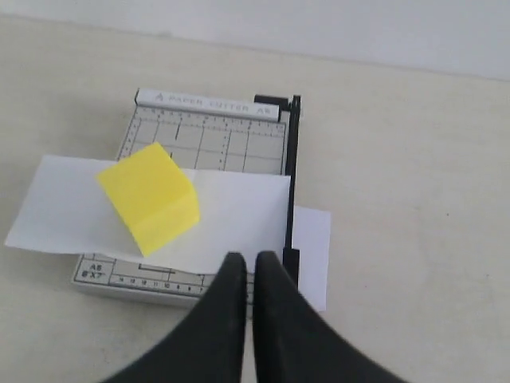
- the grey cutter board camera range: 43.1 cm
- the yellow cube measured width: 6.1 cm
